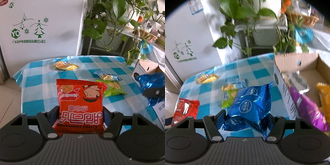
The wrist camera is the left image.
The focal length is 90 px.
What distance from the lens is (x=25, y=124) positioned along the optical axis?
6.7 centimetres

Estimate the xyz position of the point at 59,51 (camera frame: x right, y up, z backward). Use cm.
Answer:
(-10.5, 14.4, -41.7)

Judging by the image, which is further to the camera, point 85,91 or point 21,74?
point 21,74

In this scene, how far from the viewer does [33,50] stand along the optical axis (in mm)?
421

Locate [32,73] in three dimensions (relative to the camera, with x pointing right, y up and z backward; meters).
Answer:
(-0.171, 0.031, -0.293)

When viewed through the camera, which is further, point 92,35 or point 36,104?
point 92,35

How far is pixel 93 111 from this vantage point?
128mm

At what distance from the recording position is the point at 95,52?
706 mm

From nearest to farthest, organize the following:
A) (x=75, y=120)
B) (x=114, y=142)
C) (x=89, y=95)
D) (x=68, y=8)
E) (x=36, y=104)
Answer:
(x=114, y=142)
(x=75, y=120)
(x=89, y=95)
(x=36, y=104)
(x=68, y=8)

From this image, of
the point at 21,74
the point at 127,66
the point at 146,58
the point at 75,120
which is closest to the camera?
the point at 75,120

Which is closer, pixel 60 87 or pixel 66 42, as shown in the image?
pixel 60 87

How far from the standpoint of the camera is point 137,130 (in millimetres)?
59

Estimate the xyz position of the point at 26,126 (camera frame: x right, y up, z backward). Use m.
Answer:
(-0.047, -0.037, -0.062)

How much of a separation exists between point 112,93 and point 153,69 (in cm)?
30.9

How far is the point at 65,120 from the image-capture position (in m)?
0.120

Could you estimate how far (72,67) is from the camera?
1.095 ft

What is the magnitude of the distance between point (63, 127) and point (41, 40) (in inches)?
15.91

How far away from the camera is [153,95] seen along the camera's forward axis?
126 mm

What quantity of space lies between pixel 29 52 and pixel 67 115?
44.6cm

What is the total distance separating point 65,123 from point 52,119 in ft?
0.073

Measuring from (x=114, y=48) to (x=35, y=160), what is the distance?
74.1 cm

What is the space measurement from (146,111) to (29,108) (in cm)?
32.8

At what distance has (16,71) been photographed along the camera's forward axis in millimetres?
535
